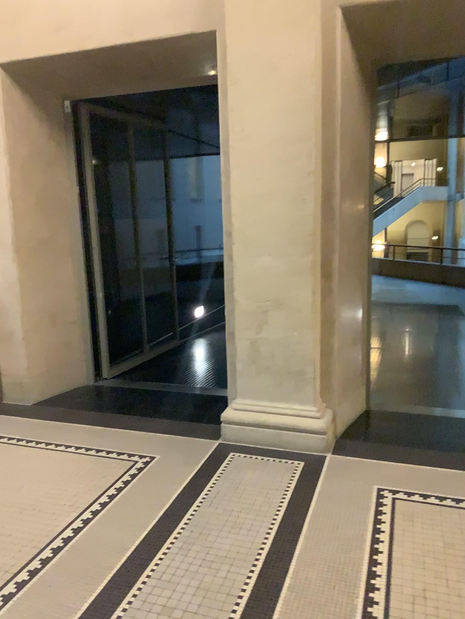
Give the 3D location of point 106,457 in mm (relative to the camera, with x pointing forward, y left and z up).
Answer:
(3299, 799, -989)

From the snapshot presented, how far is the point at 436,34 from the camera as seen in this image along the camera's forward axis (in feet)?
10.7

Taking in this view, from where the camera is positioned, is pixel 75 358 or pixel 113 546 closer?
pixel 113 546

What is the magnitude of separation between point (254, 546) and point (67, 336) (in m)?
2.86

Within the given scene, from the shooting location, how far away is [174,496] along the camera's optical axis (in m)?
2.80

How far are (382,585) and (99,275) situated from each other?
136 inches

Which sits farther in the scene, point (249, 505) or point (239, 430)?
point (239, 430)

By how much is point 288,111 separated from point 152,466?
90.6 inches

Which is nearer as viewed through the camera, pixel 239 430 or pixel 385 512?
pixel 385 512

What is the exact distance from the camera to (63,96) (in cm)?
427

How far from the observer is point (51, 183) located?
14.1 feet

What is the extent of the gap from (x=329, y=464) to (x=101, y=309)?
259 cm

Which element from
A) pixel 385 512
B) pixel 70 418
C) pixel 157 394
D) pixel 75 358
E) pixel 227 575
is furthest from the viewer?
pixel 75 358

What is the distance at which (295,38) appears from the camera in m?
3.00

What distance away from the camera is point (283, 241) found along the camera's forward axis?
323 centimetres

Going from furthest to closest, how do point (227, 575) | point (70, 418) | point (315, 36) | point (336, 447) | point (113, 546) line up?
1. point (70, 418)
2. point (336, 447)
3. point (315, 36)
4. point (113, 546)
5. point (227, 575)

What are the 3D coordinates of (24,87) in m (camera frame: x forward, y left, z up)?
(4.02, 1.61, 1.68)

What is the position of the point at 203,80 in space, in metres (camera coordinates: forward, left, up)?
(3.93, 0.21, 1.70)

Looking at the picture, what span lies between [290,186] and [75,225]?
7.36 ft

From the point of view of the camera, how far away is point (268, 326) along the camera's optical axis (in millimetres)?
3361

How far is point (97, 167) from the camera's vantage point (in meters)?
4.54

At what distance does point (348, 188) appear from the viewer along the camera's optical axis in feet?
11.3

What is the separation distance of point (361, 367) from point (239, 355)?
3.12ft
